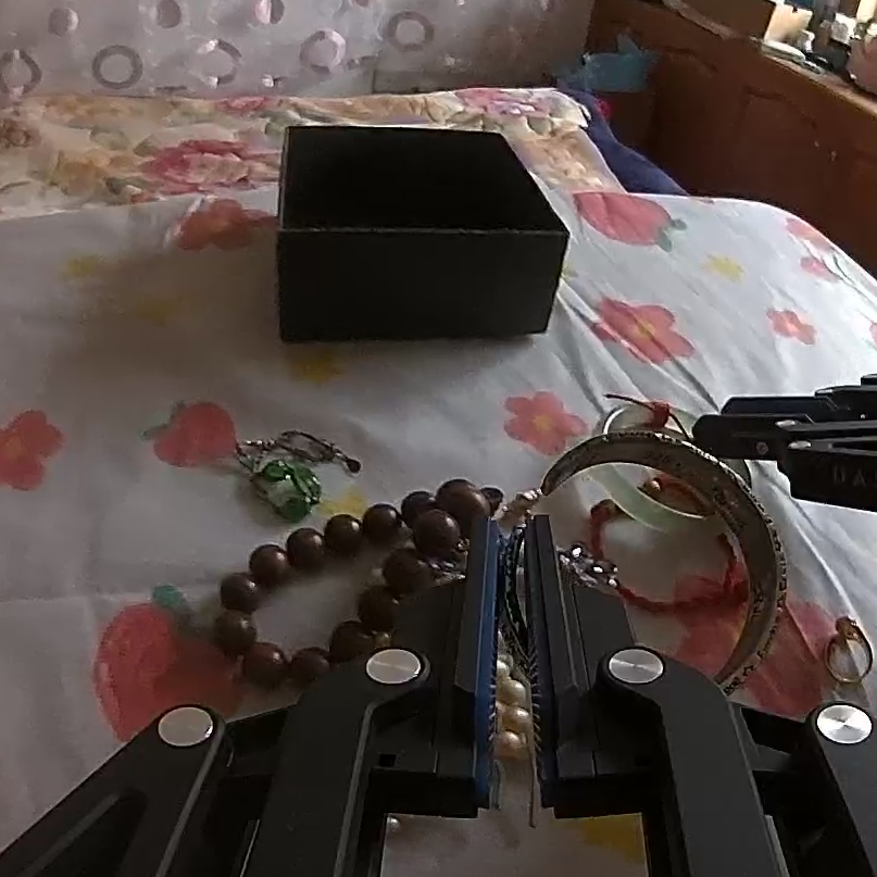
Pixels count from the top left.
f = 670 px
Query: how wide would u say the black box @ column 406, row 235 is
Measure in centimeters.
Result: Looks like 12.3 cm.
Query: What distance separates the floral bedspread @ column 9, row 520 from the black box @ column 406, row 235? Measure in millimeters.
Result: Somewhere around 194 mm.
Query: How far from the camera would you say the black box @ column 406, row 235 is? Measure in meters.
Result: Approximately 0.268 m.
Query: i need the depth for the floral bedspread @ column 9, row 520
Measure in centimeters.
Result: Its depth is about 18.6 cm.
